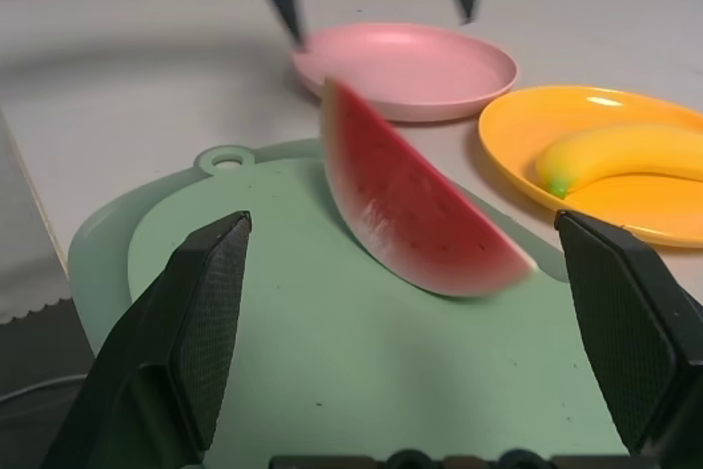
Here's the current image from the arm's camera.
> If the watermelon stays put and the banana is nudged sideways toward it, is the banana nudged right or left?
left
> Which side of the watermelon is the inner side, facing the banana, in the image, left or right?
right
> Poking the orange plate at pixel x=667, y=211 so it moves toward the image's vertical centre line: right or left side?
right
